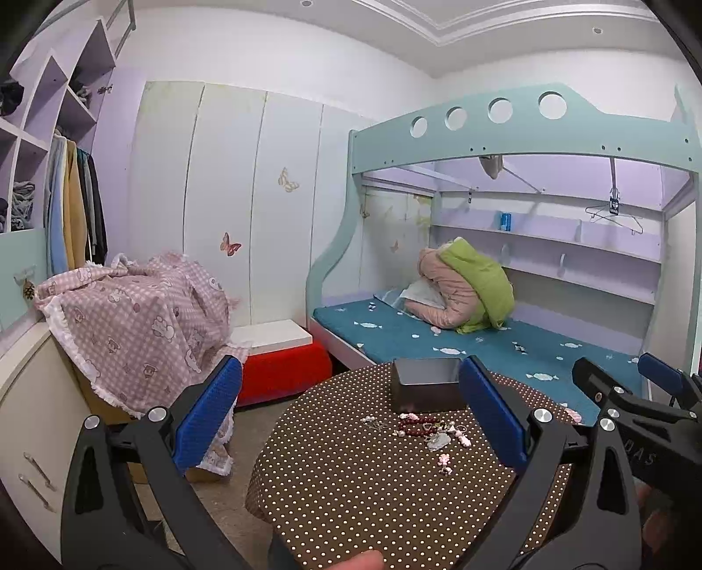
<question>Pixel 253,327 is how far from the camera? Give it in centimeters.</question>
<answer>around 151.2 cm</answer>
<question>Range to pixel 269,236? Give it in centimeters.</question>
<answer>around 152.4 cm</answer>
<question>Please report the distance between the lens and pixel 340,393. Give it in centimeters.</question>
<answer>around 49.5 cm</answer>
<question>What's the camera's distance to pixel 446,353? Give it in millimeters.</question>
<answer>around 1250 mm</answer>
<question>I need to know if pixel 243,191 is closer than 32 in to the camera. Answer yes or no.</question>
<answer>no</answer>
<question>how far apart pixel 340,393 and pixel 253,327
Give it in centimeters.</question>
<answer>around 116.2 cm</answer>
